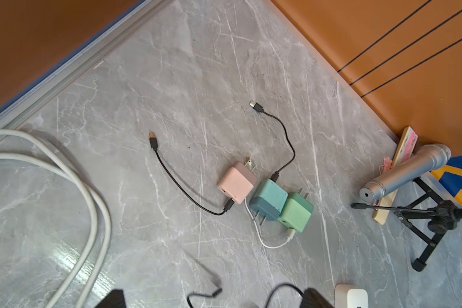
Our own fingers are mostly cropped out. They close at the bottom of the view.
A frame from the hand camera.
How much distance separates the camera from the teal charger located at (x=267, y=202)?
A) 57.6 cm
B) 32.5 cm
B
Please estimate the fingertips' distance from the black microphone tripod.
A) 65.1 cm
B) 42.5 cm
B
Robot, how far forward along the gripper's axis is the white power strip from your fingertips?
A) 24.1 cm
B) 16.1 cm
B
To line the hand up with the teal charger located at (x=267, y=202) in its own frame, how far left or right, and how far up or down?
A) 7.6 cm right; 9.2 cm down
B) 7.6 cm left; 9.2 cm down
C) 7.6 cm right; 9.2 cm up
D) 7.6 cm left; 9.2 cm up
A
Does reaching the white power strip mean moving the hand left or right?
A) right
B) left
A
